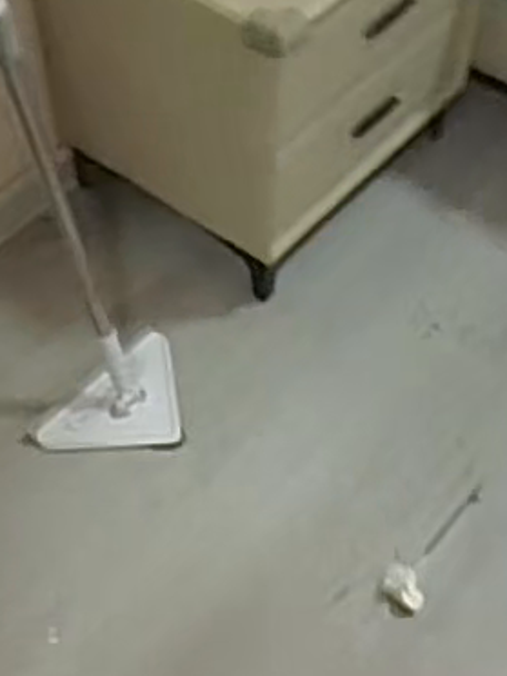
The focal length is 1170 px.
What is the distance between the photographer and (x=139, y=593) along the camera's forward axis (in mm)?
1346

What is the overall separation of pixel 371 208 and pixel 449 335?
0.25 m

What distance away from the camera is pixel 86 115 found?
5.236 feet

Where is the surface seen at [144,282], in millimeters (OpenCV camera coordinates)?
(-152, -76, 1644)

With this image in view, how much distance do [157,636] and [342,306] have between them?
0.55 meters

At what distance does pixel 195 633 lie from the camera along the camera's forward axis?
4.267ft

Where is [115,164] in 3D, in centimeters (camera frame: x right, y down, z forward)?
(-18.8, -23.6, 162.3)

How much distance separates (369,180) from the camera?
1.77 m

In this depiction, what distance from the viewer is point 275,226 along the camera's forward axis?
1546 mm

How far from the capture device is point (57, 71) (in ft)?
5.12

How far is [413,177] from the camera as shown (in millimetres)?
1813

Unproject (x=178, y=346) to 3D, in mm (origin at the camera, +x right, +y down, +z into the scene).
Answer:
(-102, 12, 1602)

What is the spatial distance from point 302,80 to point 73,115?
363 millimetres

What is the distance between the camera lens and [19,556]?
1.40 meters

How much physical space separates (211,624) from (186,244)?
0.56 meters

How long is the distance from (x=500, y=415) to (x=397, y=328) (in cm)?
19.2

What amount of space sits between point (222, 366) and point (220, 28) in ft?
1.47

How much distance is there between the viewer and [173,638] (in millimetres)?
1301
